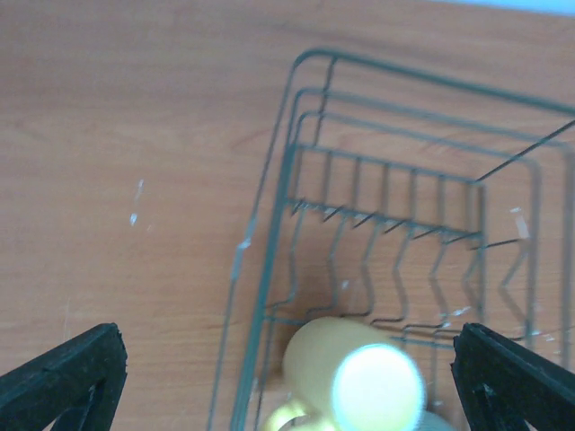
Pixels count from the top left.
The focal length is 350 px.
(1) distance from camera to the point at (80, 87)? Roughly is fine.
Solution: 342 mm
(2) How far into the scene is the point at (59, 348), counting from the camera? Roughly is fine.
Solution: 73 mm
(3) Depth to the point at (236, 132), please. Roughly is fine.
Solution: 351 mm
(4) What's the depth to the point at (302, 174)? Roughly is fine.
Solution: 349 mm
